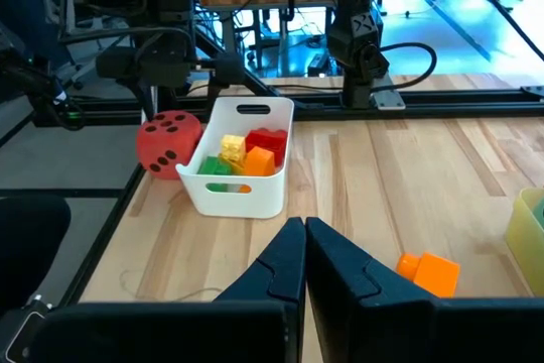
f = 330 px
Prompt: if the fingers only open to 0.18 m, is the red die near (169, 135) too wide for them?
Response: Nope.

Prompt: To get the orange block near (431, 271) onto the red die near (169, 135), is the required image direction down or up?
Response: Up.

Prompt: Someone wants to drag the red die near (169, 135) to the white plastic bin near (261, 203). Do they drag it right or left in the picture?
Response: Right.

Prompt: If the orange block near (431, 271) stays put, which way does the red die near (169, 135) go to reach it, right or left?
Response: Right.

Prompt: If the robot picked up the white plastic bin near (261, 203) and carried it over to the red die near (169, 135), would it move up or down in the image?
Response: Up.

